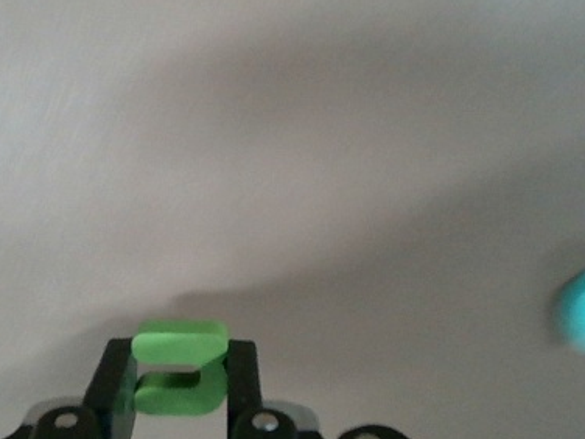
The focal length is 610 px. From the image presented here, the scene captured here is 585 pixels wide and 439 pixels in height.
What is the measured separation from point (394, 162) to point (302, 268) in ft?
0.12

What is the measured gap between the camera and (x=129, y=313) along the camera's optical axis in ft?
0.56

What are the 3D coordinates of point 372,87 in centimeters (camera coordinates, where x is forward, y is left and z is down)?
(16.1, -2.1, -3.5)

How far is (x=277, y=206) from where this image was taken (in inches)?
6.54

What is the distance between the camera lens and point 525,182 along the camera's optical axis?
17.0cm

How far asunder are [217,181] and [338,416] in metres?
0.08

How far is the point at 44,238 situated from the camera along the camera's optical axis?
16.2 cm

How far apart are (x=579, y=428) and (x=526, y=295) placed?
1.72 inches

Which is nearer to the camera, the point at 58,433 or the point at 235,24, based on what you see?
the point at 58,433

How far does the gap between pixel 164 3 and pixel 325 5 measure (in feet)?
0.14

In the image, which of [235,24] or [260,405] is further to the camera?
[235,24]

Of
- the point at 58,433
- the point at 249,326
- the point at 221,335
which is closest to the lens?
the point at 58,433

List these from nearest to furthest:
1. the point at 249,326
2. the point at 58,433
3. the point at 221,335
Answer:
the point at 58,433 → the point at 221,335 → the point at 249,326

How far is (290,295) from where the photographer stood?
17.2 cm

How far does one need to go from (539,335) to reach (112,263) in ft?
0.40

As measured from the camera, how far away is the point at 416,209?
0.556ft

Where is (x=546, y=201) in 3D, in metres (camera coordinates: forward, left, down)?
(0.172, -0.068, -0.005)

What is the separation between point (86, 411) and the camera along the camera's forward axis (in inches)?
4.70

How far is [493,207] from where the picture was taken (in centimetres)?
17.1

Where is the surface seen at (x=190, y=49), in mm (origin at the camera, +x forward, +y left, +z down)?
(154, 27, -45)

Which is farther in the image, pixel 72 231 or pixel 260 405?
pixel 72 231

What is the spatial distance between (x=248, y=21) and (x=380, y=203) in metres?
0.06

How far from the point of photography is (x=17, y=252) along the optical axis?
163 mm
